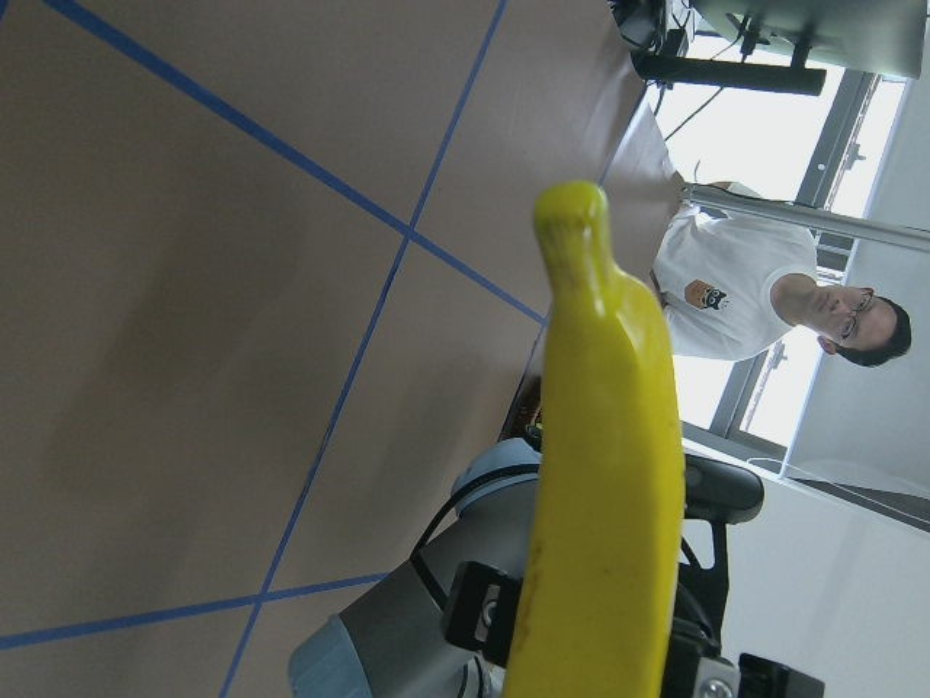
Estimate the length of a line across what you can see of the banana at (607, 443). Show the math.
Physical size ≈ 2.4 cm
Edges: (546, 439), (681, 448)
Size in the image = √((681 - 546)² + (448 - 439)²) = 135 px
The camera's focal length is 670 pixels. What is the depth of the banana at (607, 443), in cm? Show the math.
Distance = focal length × physical size / size in the image = 670 × 2.4 / 135 = 11.9 cm
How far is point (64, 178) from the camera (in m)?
0.396
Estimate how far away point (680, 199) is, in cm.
134.2
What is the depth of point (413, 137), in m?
0.639
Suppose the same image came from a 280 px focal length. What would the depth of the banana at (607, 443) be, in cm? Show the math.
Distance = focal length × physical size / size in the image = 280 × 2.4 / 135 = 5.0 cm
